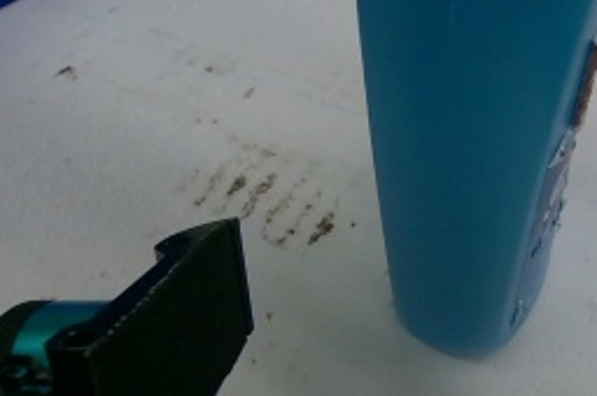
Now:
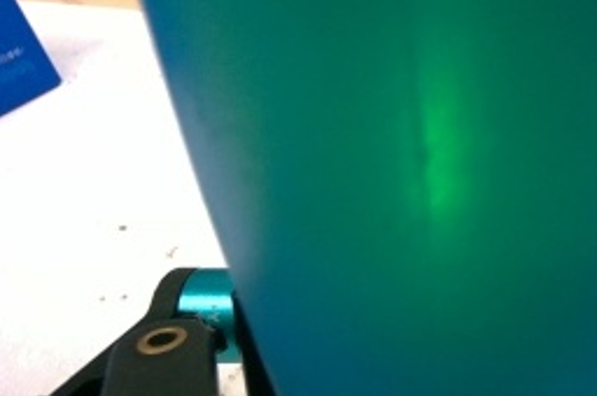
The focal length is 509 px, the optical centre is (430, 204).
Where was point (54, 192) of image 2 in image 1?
[151, 33]
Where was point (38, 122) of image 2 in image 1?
out of view
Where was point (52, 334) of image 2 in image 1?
[164, 140]
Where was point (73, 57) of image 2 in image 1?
out of view
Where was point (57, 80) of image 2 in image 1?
out of view
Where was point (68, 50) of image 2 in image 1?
out of view
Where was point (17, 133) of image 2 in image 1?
out of view
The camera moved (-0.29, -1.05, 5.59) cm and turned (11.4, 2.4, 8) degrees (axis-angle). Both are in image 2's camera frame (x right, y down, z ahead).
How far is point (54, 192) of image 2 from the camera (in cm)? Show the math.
Match in image 1: (151, 33)
Lens distortion: small
Corrected for the turn = (151, 33) rotated by (-11.4, -2.4, -8) degrees = (120, 178)
Disparity in x = 120 − 54 = 66 px
Pixels from centre = 120 − 430 = -310 px
Depth = (focal length × move right − pixels from centre × move ahead) / disparity = (509 × (-0.29) − (-310) × 5.59) / 66 = (-147.61 − (-1732.9)) / 66 = 1585.29 / 66 = 24.0 cm
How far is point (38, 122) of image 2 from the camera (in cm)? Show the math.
Match in image 1: out of view, so can't triangulate
Depth by eye ≈ 28.8 cm
